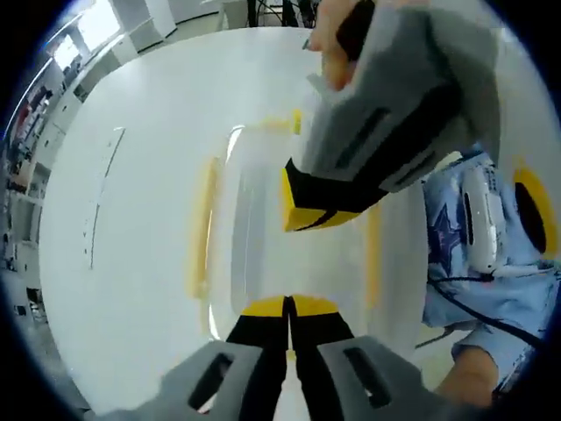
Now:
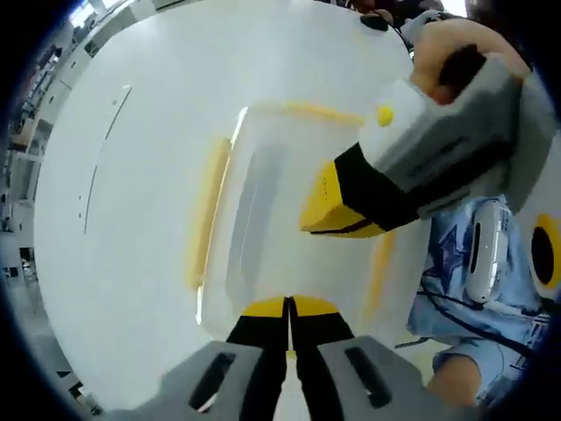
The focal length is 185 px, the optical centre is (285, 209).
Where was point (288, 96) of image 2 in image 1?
[267, 114]
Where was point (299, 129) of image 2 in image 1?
[280, 142]
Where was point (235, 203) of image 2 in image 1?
[228, 217]
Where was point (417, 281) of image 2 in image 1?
[424, 270]
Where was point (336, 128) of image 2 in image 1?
hidden
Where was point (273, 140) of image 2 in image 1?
[258, 155]
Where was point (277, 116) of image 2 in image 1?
[259, 133]
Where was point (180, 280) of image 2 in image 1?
[183, 296]
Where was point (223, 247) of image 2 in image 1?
[221, 260]
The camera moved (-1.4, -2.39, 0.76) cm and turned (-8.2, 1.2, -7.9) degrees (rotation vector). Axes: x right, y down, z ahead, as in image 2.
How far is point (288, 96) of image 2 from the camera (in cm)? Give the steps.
Same point in image 1: (267, 114)
Lens distortion: too large to triangulate
Depth by eye ≈ 21.4 cm
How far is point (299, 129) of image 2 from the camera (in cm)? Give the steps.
Same point in image 1: (280, 142)
Lens distortion: too large to triangulate
Depth by eye ≈ 21.0 cm
